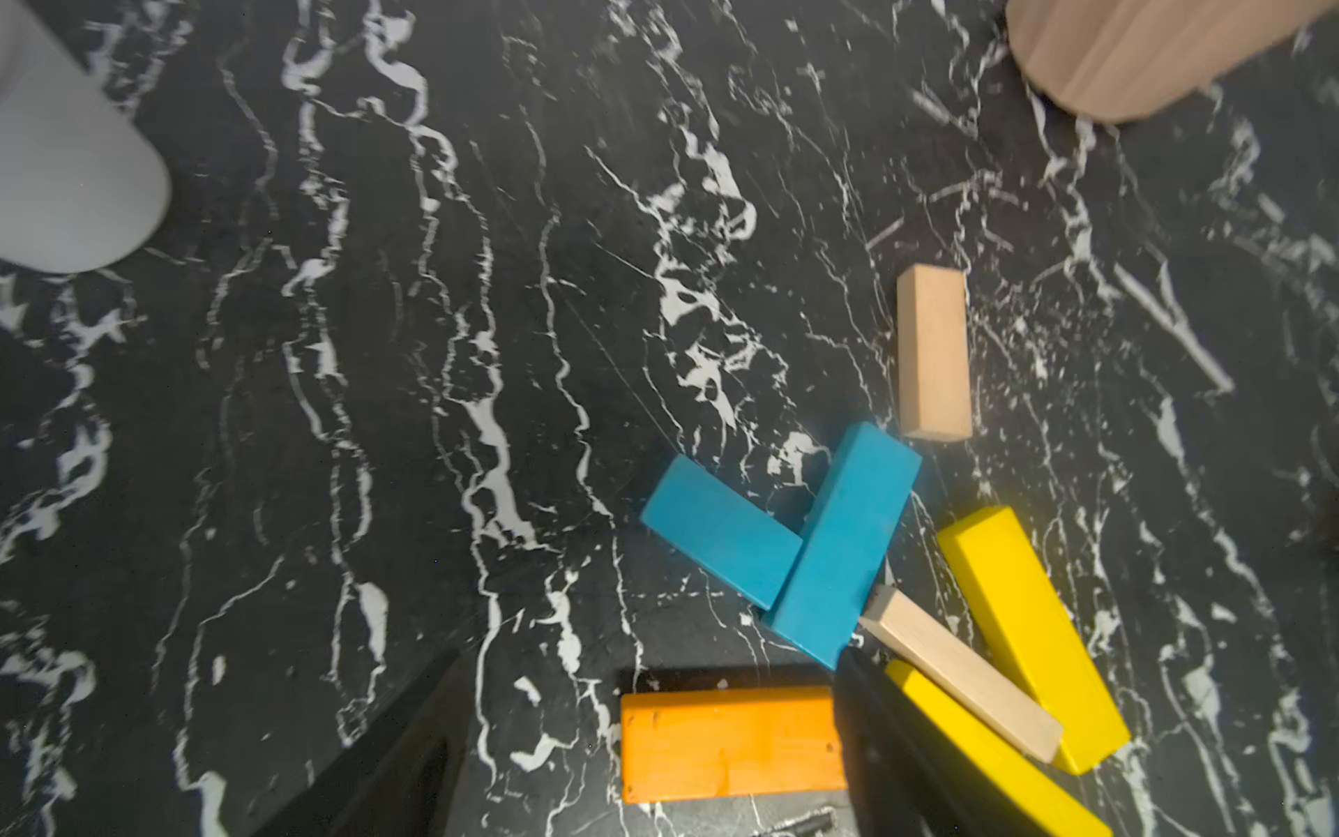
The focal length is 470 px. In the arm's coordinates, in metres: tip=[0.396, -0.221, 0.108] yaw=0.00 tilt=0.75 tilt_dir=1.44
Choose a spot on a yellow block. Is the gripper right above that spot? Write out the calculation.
Yellow block: at (1039, 652)
Going straight down, the gripper lands at: (626, 611)
Offset right in the image ≈ 0.162 m
Offset up in the image ≈ -0.015 m
Image right, in the arm's axes = (cos(yaw), sin(yaw)) = (cos(0.00), sin(0.00)) = (1.000, 0.000)
Image up, in the arm's axes = (-sin(yaw), cos(yaw)) = (0.000, 1.000)
Move = offset right · image right + offset up · image up = 0.162 · (1.000, 0.000) + (-0.015) · (0.000, 1.000) = (0.162, -0.015) m
Goal = tip + move = (0.396, -0.221) + (0.162, -0.015) = (0.558, -0.236) m
Length of the move = √(0.162² + (-0.015)²) = 0.163 m
Lined up (within 0.02 m)? 0.163 ≥ 0.02, so no
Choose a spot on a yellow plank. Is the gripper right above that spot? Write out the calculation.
Yellow plank: at (1039, 797)
Going straight down, the gripper lands at: (626, 611)
Offset right in the image ≈ 0.153 m
Offset up in the image ≈ -0.060 m
Image right, in the arm's axes = (cos(yaw), sin(yaw)) = (cos(0.00), sin(0.00)) = (1.000, 0.000)
Image up, in the arm's axes = (-sin(yaw), cos(yaw)) = (0.000, 1.000)
Move = offset right · image right + offset up · image up = 0.153 · (1.000, 0.000) + (-0.060) · (0.000, 1.000) = (0.153, -0.060) m
Goal = tip + move = (0.396, -0.221) + (0.153, -0.060) = (0.549, -0.281) m
Length of the move = √(0.153² + (-0.060)²) = 0.164 m
Lined up (within 0.02 m)? 0.164 ≥ 0.02, so no
